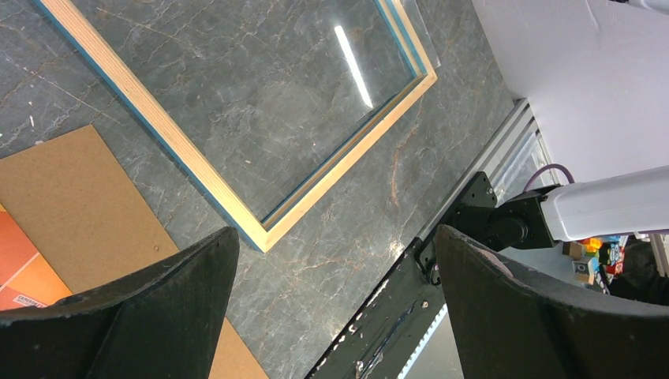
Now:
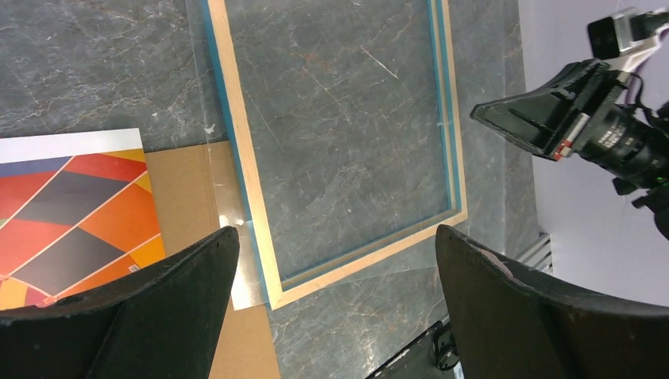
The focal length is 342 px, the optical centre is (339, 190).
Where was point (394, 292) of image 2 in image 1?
[346, 229]
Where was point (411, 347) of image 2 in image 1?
[390, 276]
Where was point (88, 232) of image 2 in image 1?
out of view
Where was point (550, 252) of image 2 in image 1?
[533, 117]
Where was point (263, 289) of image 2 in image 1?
hidden
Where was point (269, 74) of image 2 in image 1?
[49, 34]
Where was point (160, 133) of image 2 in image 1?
out of view
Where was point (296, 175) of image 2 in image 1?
[154, 147]
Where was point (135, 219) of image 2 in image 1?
out of view
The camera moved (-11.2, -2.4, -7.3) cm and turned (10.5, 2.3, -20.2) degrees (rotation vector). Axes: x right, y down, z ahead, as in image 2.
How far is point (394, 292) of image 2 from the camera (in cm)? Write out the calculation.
Match in image 1: (346, 229)
Lens distortion: small
Corrected for the turn = (346, 229) rotated by (-10.5, -2.3, 20.2) degrees = (307, 291)
Disparity in x = 307 - 394 = -87 px
Pixels from centre = 307 - 339 = -32 px
Depth = (focal length · move right - pixels from centre · move ahead) / disparity = (342 · (-11.2) - (-32) · (-7.3)) / (-87) = (-3830.4 - 233.6) / (-87) = -4064 / (-87) = 46.7 cm
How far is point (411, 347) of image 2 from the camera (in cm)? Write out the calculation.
Match in image 1: (390, 276)
Lens distortion: small
Corrected for the turn = (390, 276) rotated by (-10.5, -2.3, 20.2) degrees = (333, 356)
Disparity in x = 333 - 411 = -78 px
Pixels from centre = 333 - 339 = -6 px
Depth = (focal length · move right - pixels from centre · move ahead) / disparity = (342 · (-11.2) - (-6) · (-7.3)) / (-78) = (-3830.4 - 43.8) / (-78) = -3874.2 / (-78) = 49.7 cm
